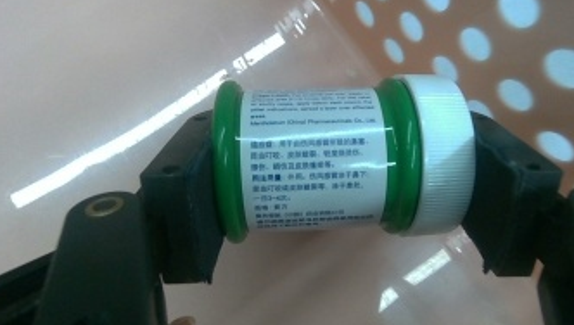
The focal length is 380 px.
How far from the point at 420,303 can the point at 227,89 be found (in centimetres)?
10.0

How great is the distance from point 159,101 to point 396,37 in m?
0.083

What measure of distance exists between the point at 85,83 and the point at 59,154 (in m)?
0.026

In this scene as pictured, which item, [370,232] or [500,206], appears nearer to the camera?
[500,206]

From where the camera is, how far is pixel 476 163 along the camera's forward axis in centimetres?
7.3

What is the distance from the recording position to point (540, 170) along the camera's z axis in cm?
6.2

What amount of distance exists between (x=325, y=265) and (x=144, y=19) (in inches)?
4.25

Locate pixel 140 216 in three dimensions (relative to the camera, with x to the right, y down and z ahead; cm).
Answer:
(-2.5, 0.9, 6.8)

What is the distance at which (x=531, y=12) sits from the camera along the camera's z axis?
2.64 inches

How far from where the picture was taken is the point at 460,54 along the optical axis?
0.297 ft

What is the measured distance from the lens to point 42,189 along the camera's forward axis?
132mm

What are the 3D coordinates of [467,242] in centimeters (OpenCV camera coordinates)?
(6.5, 2.9, 13.0)

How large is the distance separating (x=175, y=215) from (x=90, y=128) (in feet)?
0.273

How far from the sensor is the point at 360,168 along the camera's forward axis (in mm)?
72

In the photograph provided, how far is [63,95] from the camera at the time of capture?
5.33 inches

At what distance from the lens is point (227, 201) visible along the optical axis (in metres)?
0.075

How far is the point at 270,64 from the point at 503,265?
99mm

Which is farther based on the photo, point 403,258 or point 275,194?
point 403,258

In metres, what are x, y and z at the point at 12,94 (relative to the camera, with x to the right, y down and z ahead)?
(-0.093, -0.023, 0.135)

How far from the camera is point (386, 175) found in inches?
2.87

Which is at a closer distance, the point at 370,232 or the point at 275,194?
the point at 275,194
